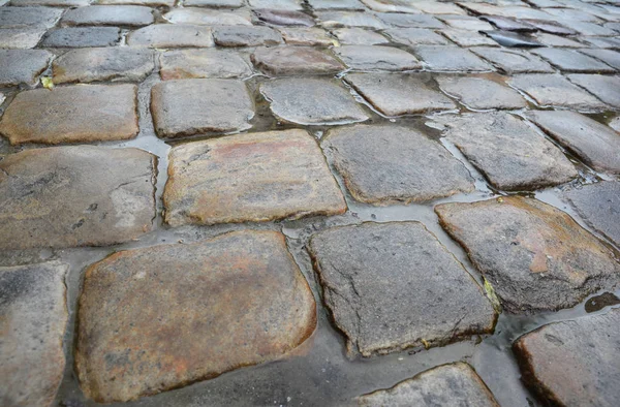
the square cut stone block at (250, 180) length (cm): 17.9
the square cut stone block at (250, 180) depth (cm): 55.5
